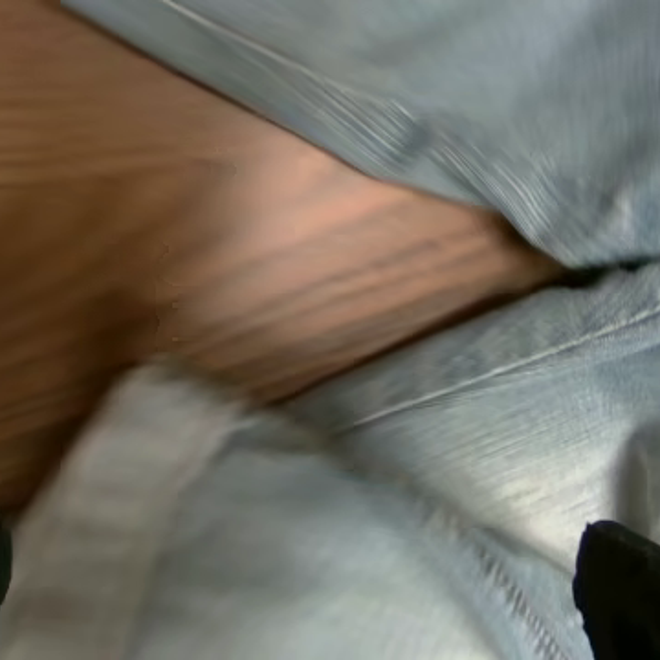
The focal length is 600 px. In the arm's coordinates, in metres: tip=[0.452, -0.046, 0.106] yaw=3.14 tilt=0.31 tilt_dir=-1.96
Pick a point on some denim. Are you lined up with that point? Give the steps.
Denim: pixel (655, 400)
Where the gripper would land: (255, 373)
Offset right in the image ≈ 0.152 m
Offset up in the image ≈ -0.014 m
Image right, in the arm's axes = (cos(yaw), sin(yaw)) = (cos(3.14), sin(3.14)) = (-1.000, 0.002)
Image up, in the arm's axes = (-sin(yaw), cos(yaw)) = (-0.002, -1.000)
Move = offset right · image right + offset up · image up = 0.152 · (-1.000, 0.002) + (-0.014) · (-0.002, -1.000) = (-0.152, 0.014) m
Target = tip + move = (0.452, -0.046) + (-0.152, 0.014) = (0.300, -0.032) m
Length of the move = √((-0.152)² + 0.014²) = 0.153 m
Lined up (within 0.02 m)? 0.153 ≥ 0.02, so no
